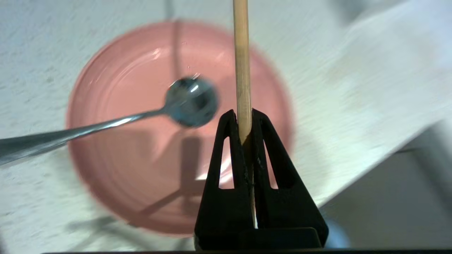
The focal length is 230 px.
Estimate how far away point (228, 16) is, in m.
0.264
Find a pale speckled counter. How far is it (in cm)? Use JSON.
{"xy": [35, 53], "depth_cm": 22.0}
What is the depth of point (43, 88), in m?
0.212
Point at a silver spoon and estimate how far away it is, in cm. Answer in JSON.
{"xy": [106, 124], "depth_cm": 20.2}
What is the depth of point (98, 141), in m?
0.200
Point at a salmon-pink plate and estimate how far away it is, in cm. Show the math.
Position in the image: (119, 169)
Opposite edges: (114, 213), (182, 22)
Span in the image = √((182 − 114)² + (213 − 22)²) = 203 px
Actual span ≈ 18.1 cm
Depth = focal length × actual span / span in the image = 230 × 18.1 / 203 = 20.5 cm
